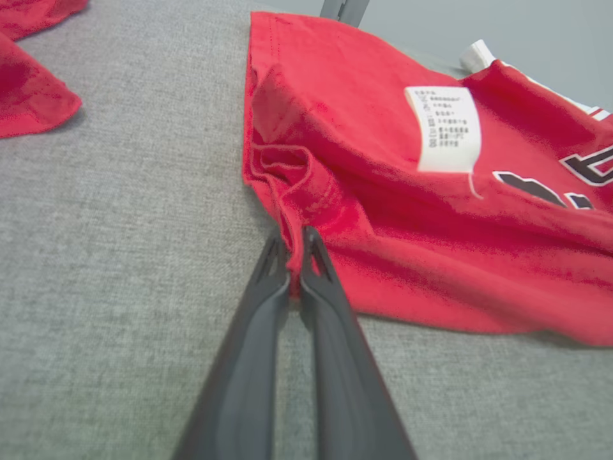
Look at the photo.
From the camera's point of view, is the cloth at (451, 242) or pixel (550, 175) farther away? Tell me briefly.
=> Pixel (550, 175), by depth.
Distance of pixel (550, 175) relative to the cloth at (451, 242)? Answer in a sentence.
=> The distance is about 110 millimeters.
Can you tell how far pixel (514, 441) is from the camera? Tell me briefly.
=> 104 millimeters from the camera.
